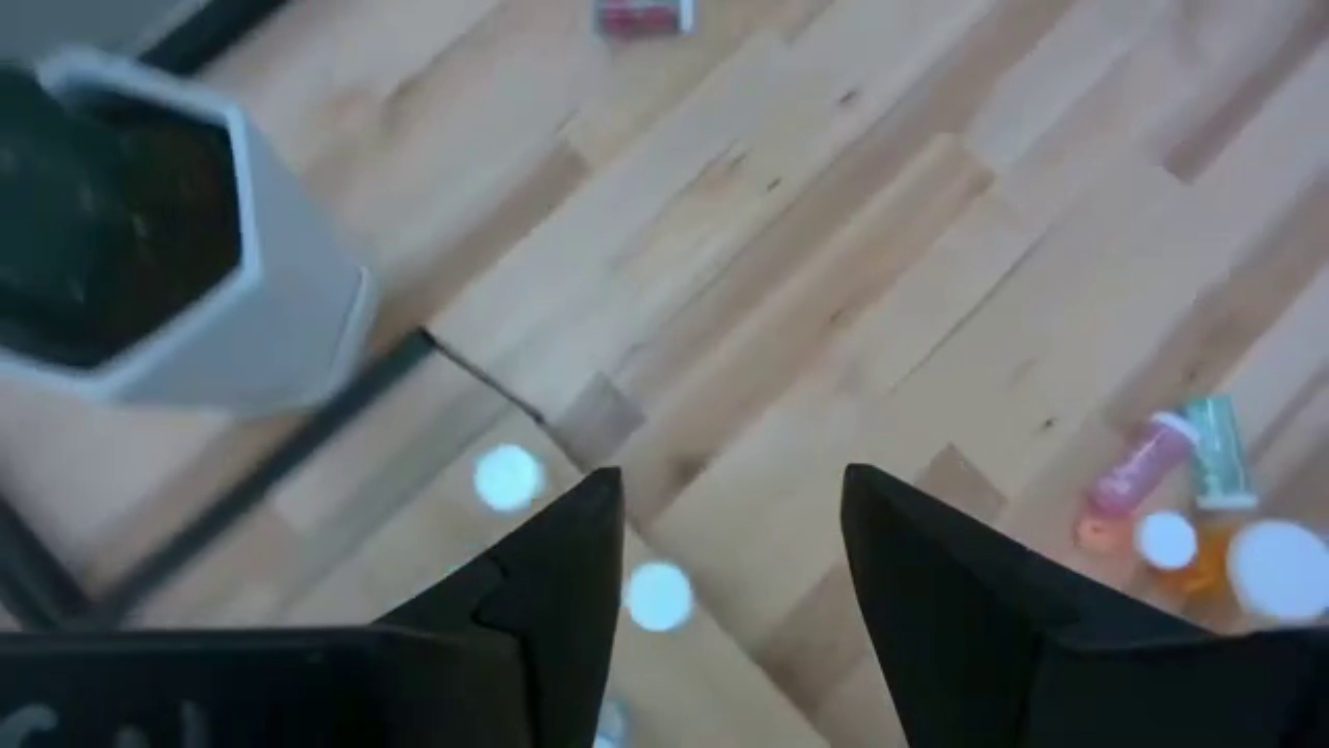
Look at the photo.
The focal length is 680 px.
[request] Is the breadth of the white cap at pixel (x=1165, y=532) smaller than 45 millimeters? True or false?
[reply] True.
[request] How far off is the small pink-bodied medicine bottle at pixel (x=1159, y=449) from whoever took this picture (mm)?
[reply] 370 millimeters.
[request] The small pink-bodied medicine bottle at pixel (x=1159, y=449) and the white cap at pixel (x=1165, y=532): distance (mm)?
[reply] 71 millimeters.
